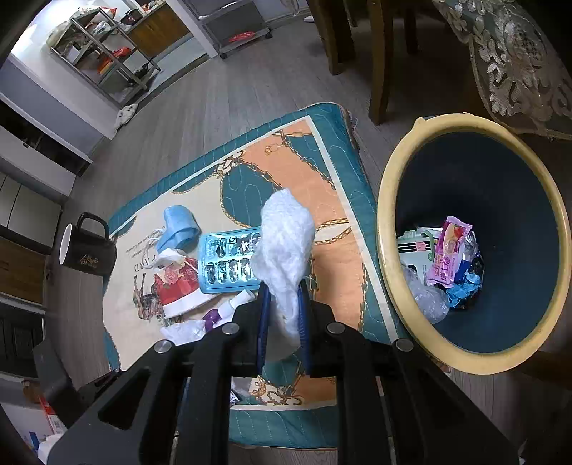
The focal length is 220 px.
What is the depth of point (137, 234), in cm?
33.0
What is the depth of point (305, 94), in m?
0.620
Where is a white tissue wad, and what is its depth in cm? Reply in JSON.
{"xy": [279, 262], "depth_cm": 10.9}
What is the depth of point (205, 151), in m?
0.696
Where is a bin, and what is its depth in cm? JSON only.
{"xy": [463, 167], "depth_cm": 20.4}
